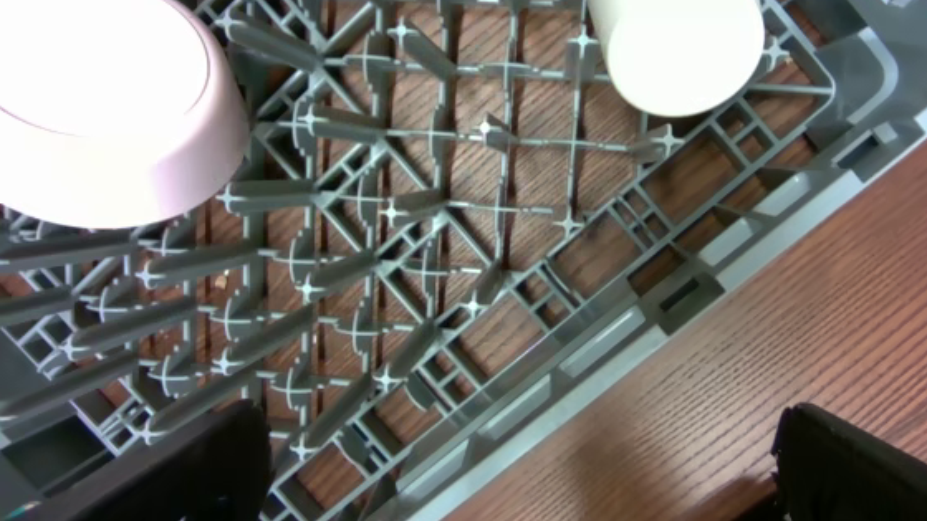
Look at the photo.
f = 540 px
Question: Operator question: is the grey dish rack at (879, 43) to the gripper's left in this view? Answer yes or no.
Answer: No.

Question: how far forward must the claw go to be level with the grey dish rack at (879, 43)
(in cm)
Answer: 17.8 centimeters.

